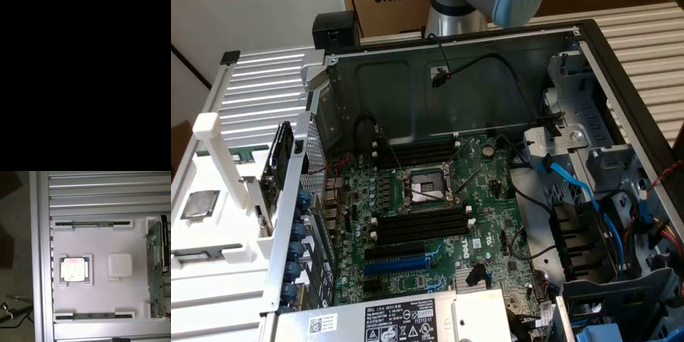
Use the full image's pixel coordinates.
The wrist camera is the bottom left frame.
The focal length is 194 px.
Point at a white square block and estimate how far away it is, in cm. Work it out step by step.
Location: (120, 265)
Opposite edges: (108, 266), (131, 266)
Size in the image = 131 - 108 = 23 px
Real size ≈ 2.8 cm
Distance = focal length · real size / size in the image = 194 · 2.8 / 23 = 23.6 cm
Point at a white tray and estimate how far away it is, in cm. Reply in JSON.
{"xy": [97, 293], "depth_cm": 36.2}
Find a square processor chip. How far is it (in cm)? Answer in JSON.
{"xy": [73, 270], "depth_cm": 35.1}
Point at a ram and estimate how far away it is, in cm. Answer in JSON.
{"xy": [102, 316], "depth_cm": 34.9}
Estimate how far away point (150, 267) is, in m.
0.342
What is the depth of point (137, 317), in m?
0.361
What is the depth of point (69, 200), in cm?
38.0
